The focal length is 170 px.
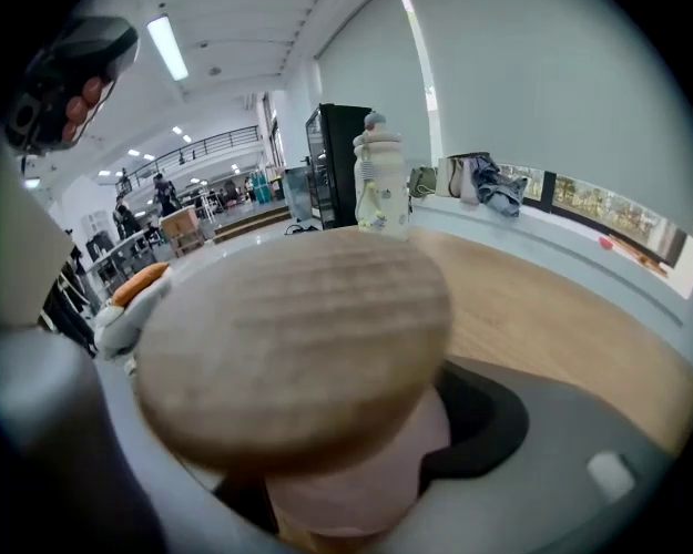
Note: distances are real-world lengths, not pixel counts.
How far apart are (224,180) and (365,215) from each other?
8.593m

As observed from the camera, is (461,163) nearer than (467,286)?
No

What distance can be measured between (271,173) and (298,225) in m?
5.239

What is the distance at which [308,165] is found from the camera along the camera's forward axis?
2.196 m

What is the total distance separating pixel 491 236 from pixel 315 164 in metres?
1.365

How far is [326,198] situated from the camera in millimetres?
1260

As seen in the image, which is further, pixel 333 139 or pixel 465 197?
pixel 333 139

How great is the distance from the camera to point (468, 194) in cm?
75.3

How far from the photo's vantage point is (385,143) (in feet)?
0.546

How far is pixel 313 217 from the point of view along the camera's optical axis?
8.513 feet

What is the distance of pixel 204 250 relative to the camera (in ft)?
7.483

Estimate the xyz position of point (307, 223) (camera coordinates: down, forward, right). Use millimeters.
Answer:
(-829, 2453, -600)

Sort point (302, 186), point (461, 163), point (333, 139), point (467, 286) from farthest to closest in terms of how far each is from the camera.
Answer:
point (302, 186) → point (333, 139) → point (461, 163) → point (467, 286)

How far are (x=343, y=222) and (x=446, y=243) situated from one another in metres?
1.068

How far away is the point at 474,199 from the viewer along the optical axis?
74.7 cm

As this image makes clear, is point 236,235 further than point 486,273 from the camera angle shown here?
Yes

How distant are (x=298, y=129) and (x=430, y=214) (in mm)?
2992

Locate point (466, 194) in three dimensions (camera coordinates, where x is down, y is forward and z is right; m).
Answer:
(-0.470, 0.767, 0.686)

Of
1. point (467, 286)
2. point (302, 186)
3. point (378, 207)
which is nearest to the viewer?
point (467, 286)

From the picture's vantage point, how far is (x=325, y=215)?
55.98 inches

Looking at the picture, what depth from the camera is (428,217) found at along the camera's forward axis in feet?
3.680

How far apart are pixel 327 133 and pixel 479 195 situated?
39.42 inches

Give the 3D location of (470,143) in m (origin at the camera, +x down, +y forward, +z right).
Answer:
(-0.903, 0.775, 0.844)
